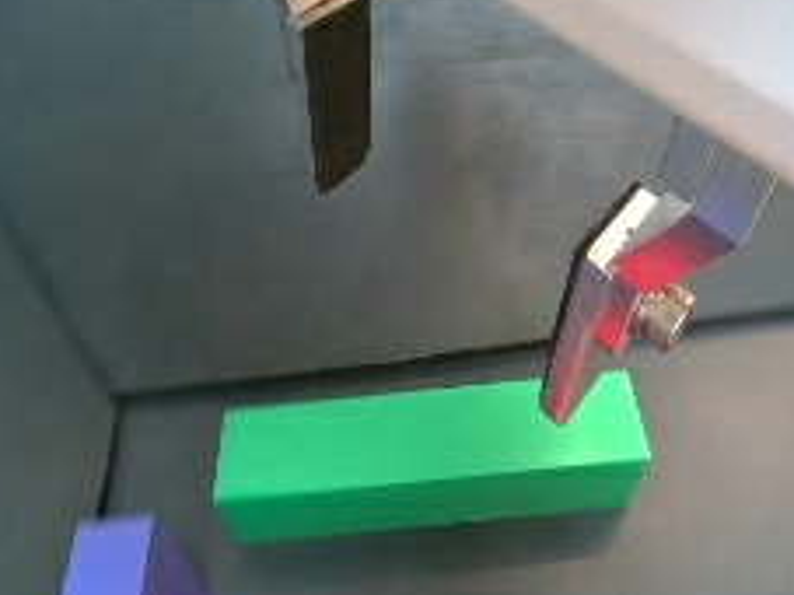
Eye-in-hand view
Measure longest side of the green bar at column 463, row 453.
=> 0.197 m.
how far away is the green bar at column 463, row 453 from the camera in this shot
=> 0.253 m.
